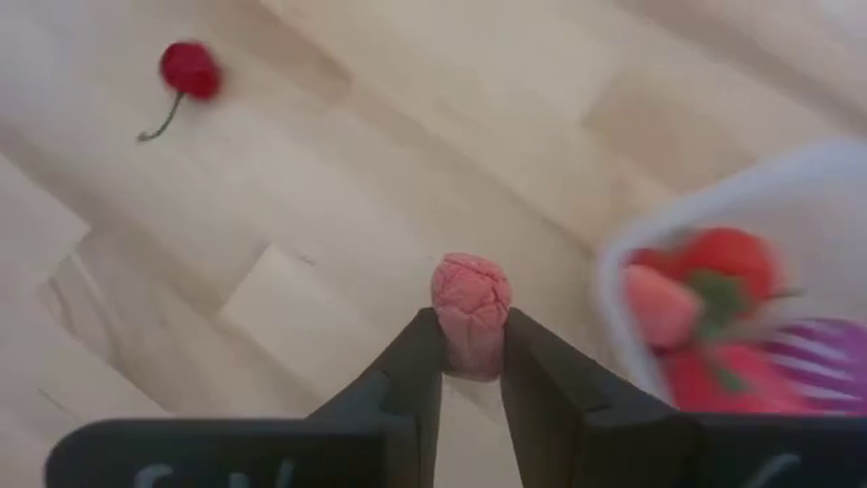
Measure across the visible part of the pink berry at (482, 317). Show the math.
True span: about 1.6 cm
Endpoints: (438, 317), (507, 317)
Span in pixels = 507 - 438 = 69 px
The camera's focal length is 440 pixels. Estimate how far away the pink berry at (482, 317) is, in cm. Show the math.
Depth = focal length * true span / span in pixels = 440 * 1.6 / 69 = 10.2 cm
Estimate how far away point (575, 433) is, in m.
0.063
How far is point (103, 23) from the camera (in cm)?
22.9
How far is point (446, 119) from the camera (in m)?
0.222
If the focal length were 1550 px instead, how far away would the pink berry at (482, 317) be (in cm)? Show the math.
Depth = focal length * true span / span in pixels = 1550 * 1.6 / 69 = 35.9 cm
